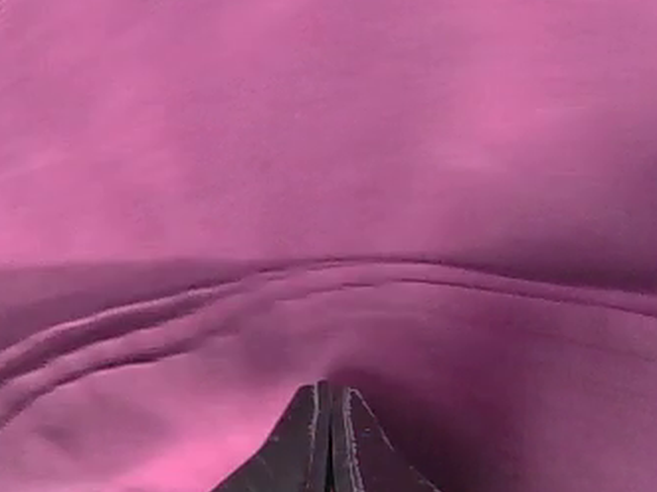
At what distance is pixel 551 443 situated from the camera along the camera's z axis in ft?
0.480

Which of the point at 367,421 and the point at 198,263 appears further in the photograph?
the point at 198,263

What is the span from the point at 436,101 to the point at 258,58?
3.1 cm

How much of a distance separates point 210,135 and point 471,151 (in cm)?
4.6

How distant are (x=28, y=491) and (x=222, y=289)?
68 mm

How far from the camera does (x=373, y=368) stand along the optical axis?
0.498 ft

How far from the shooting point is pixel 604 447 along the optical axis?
0.469ft

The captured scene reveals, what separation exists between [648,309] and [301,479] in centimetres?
7.6

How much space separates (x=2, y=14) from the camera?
13.0cm

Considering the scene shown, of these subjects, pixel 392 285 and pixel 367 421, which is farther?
pixel 392 285

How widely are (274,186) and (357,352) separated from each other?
0.036m

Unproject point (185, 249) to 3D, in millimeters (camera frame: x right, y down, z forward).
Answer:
(-28, 1, 151)

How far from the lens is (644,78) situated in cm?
12.6

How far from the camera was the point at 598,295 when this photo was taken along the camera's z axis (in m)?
0.140

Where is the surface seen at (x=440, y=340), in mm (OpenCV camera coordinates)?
(21, 18, 148)

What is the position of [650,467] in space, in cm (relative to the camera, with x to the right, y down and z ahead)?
(6.0, 4.1, 14.1)

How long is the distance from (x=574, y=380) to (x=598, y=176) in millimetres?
38

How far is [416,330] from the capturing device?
5.84 inches

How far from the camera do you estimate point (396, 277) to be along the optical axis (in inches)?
5.82

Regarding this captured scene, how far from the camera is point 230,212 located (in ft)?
0.484

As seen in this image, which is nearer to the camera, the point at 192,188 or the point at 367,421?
the point at 367,421
